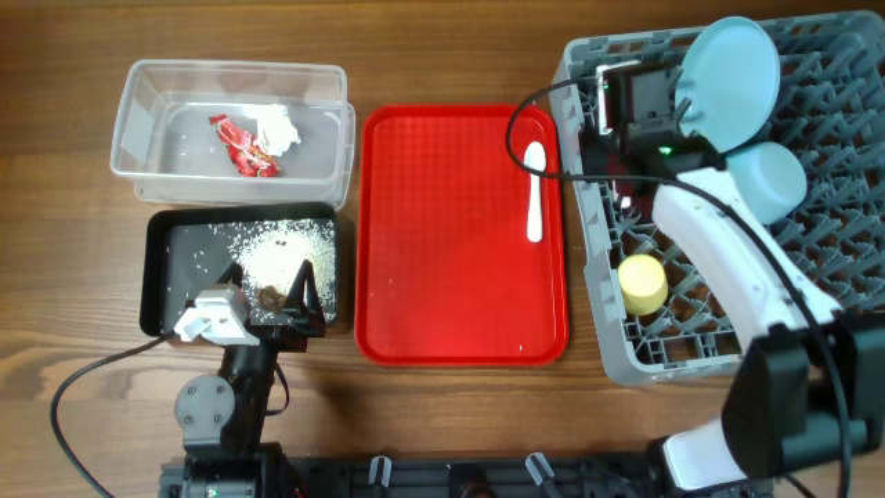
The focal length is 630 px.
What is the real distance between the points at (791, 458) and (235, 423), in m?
0.474
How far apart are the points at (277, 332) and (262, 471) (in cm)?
14.0
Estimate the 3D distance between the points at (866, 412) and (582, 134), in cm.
42.1
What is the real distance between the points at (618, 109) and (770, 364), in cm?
31.4
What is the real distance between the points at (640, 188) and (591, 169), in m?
0.179
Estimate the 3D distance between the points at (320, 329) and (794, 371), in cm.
47.5
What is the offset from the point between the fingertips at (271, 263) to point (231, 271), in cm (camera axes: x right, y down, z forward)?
-4.9, 1.0, 0.4
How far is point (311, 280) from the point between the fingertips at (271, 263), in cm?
5.7
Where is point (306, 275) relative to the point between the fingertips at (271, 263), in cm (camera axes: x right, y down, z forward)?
4.8, 1.3, -3.0
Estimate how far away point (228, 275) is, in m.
0.749
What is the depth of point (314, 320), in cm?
70.2
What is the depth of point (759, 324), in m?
0.449
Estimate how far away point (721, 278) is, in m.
0.503
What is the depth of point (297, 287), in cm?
69.9
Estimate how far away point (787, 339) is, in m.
0.430
